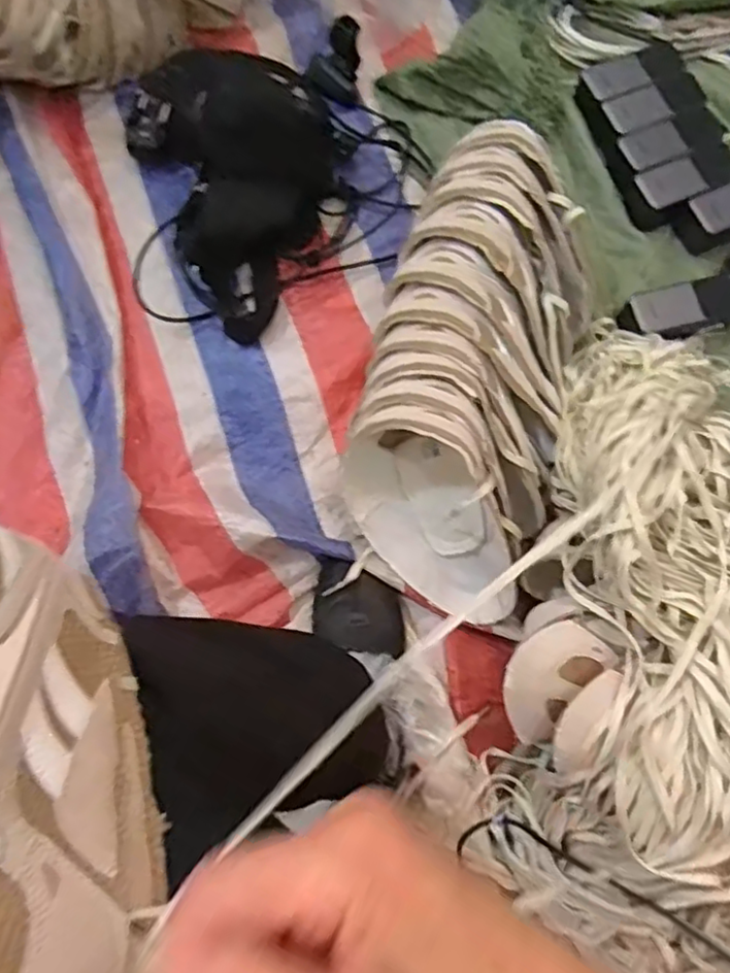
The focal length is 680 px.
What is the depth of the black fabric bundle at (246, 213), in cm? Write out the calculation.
Edge pixels: (140, 78), (262, 334)
Actual size ≈ 33.0 cm
Size in the image = √((262 - 140)² + (334 - 78)²) = 284 px
Depth = focal length × actual size / size in the image = 680 × 33.0 / 284 = 79.0 cm
